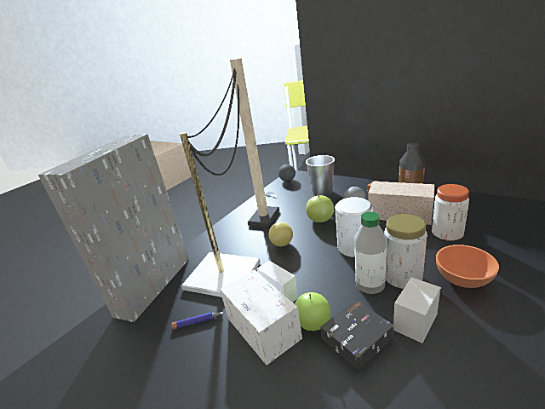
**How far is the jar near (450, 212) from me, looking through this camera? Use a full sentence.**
The range from the camera to the jar near (450, 212) is 26 inches.

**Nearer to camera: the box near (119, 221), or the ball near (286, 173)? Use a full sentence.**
Of the box near (119, 221) and the ball near (286, 173), nearest the camera position is the box.

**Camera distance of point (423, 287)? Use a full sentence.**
Along the camera's viewing axis, point (423, 287) is 20 inches out.

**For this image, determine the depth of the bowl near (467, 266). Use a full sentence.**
Relative to the camera, the bowl near (467, 266) sits at a depth of 24 inches.

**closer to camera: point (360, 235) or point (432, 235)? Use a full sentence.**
In the depth comparison of point (360, 235) and point (432, 235), the closer one is point (360, 235).

